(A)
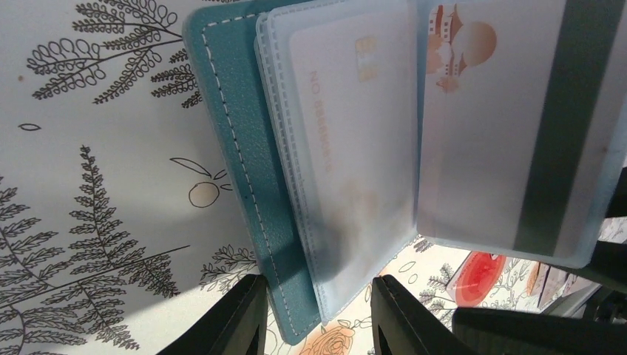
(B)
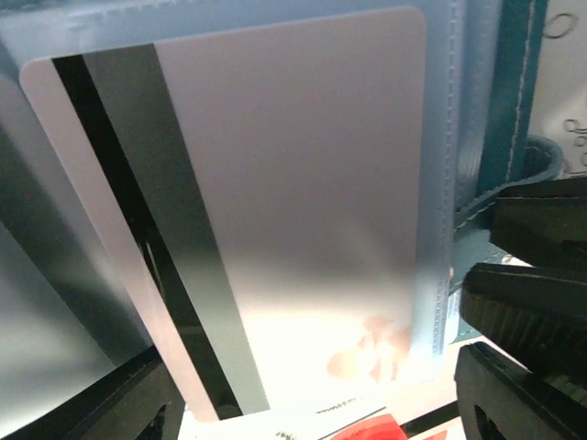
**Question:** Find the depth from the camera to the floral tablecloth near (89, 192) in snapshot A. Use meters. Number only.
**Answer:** 0.076

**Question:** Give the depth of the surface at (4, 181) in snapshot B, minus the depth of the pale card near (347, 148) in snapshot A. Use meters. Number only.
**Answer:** -0.027

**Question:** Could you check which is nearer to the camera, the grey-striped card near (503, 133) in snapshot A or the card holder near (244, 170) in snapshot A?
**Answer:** card holder

